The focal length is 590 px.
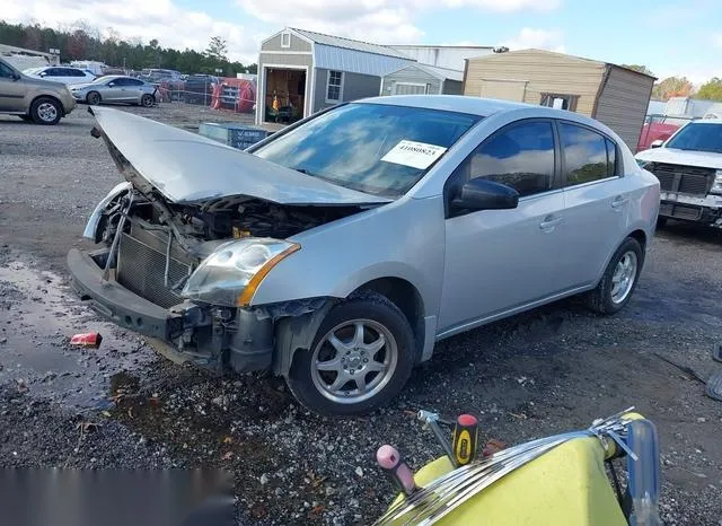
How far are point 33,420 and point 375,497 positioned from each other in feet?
5.99

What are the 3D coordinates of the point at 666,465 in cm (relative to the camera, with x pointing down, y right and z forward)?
(111, 167, 323)

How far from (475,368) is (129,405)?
226cm

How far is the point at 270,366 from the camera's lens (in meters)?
2.99

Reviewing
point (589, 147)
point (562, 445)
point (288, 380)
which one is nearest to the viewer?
point (562, 445)

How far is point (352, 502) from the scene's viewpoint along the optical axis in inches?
107

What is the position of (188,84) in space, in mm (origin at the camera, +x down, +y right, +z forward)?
(-11933, -11481, 39438)

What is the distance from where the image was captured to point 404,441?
3.20 m

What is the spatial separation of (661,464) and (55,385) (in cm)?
344

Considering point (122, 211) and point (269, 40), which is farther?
point (269, 40)

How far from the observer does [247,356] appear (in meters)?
2.86

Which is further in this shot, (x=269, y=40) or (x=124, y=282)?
(x=269, y=40)

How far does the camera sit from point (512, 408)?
3.65 m

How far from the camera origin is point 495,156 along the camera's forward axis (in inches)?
152

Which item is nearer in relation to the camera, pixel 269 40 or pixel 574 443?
pixel 574 443

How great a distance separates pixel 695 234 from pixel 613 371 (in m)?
7.29

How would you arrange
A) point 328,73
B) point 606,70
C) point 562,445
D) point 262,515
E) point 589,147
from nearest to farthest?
point 562,445 → point 262,515 → point 589,147 → point 606,70 → point 328,73

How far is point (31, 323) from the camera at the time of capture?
4.23 m

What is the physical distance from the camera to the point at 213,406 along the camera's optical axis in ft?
11.0

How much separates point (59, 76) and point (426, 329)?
29714mm

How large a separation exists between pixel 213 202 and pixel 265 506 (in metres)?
1.44

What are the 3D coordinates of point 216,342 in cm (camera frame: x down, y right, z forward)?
(39, -70, 287)

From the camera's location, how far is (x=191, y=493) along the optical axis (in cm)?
269
